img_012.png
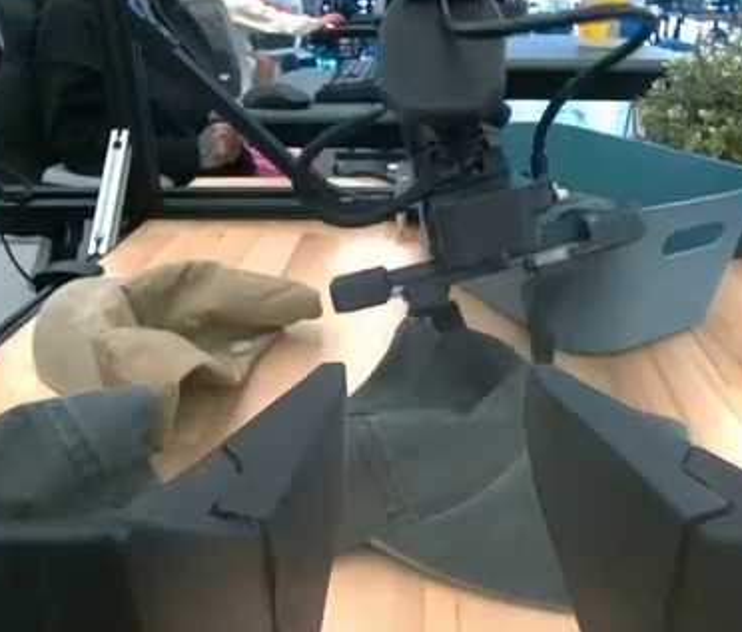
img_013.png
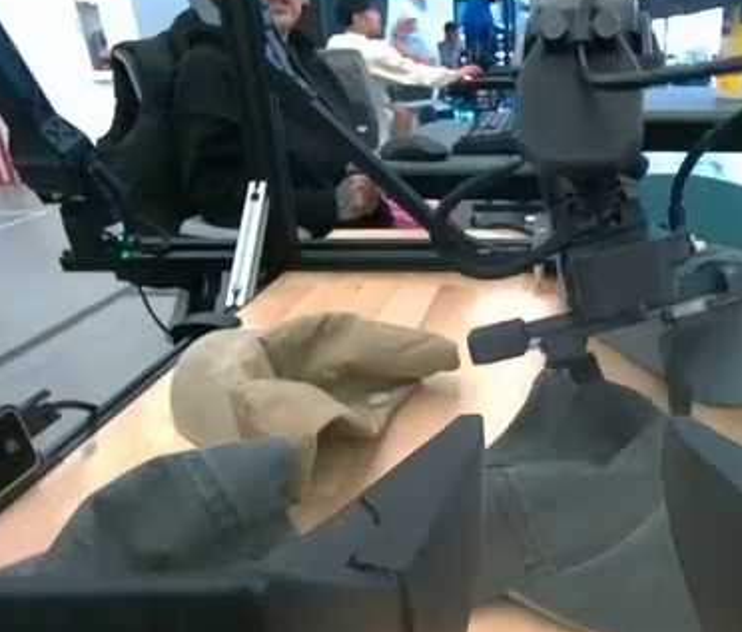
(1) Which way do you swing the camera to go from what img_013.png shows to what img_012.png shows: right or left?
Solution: right
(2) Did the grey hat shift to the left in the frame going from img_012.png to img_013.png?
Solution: no
